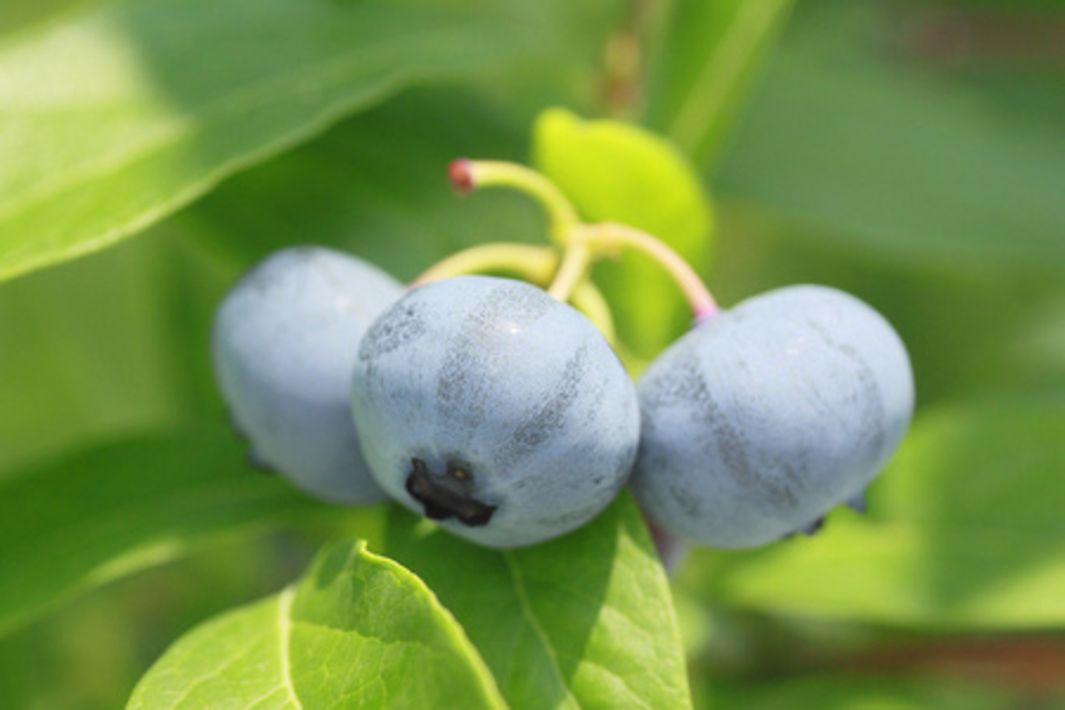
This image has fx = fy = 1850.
the blueberry at 493,410, width

0.6 inches

Please estimate the real-world length of the blueberry cluster at 554,398, taking its longest visible dimension.

1.4 inches

